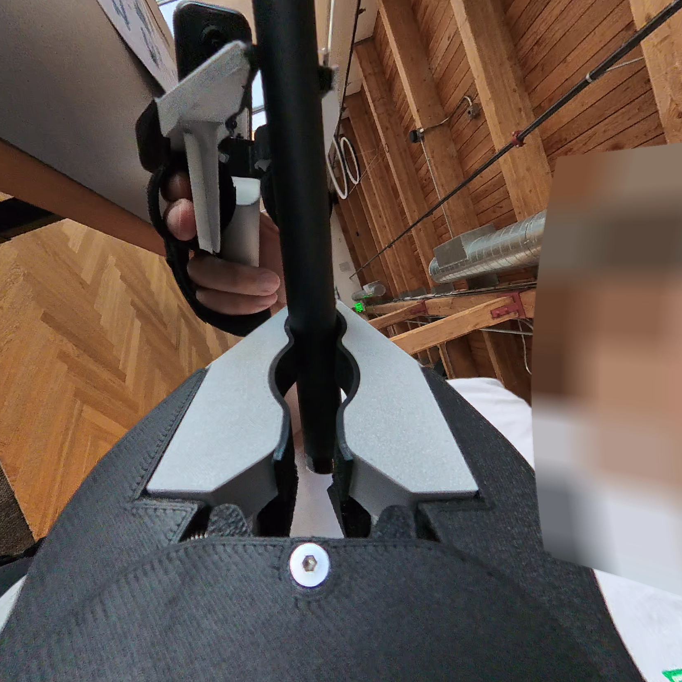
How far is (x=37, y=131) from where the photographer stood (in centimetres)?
15.2

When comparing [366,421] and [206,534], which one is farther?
[366,421]

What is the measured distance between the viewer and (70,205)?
19.2 cm

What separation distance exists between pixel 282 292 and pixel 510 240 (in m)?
2.76

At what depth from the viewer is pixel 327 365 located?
114 mm

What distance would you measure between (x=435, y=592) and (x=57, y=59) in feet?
1.08

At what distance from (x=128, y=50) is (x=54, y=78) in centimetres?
27.5

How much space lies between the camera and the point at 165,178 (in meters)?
0.14

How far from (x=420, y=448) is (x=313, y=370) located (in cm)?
5.0

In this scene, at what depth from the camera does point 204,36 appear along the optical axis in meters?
0.19

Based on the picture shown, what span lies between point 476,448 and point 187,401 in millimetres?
69

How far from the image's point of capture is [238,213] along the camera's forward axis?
17.8 cm

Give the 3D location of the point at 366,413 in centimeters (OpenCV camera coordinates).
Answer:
(0.6, 1.8, 8.1)

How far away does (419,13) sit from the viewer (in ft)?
12.09

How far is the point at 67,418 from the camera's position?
141.6cm

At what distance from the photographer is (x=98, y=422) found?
1.58 meters

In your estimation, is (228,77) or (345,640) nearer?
(345,640)

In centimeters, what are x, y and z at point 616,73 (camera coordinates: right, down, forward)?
(167.3, -164.2, 211.5)

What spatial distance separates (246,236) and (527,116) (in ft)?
11.48

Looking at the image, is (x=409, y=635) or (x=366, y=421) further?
(x=366, y=421)

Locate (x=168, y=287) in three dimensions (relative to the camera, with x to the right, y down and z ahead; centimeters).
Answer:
(-164.6, -51.2, 302.1)
